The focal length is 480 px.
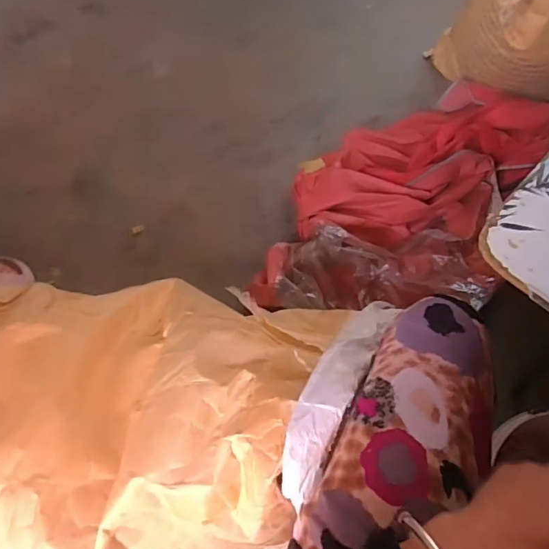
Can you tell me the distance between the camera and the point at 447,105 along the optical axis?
3.479ft

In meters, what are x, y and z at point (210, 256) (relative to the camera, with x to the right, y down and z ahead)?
(-0.122, -0.039, 0.996)

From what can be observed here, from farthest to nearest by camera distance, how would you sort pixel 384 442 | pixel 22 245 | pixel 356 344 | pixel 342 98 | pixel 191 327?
pixel 342 98 → pixel 22 245 → pixel 191 327 → pixel 356 344 → pixel 384 442

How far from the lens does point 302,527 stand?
16.63 inches

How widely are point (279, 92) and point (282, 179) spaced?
11.52 inches

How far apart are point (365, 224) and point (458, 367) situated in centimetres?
49.1

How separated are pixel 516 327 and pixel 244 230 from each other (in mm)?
545

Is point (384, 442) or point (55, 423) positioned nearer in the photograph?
point (384, 442)

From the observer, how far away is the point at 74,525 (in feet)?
2.032

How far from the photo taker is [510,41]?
0.858 metres

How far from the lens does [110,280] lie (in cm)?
99.3

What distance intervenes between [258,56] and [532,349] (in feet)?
3.122

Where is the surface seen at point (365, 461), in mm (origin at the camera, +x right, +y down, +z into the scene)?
(79, 156, 402)

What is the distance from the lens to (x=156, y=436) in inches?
22.50

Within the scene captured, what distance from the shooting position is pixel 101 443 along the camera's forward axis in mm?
658

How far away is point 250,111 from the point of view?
1.125 metres

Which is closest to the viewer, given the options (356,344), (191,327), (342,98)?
(356,344)

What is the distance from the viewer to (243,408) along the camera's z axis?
21.04 inches

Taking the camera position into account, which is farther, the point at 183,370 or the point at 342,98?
the point at 342,98

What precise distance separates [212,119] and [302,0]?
0.501 m

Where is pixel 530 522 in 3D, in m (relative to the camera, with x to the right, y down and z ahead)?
(0.156, 0.150, 0.279)

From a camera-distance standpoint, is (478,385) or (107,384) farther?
(107,384)

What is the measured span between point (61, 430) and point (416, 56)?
1.109 m
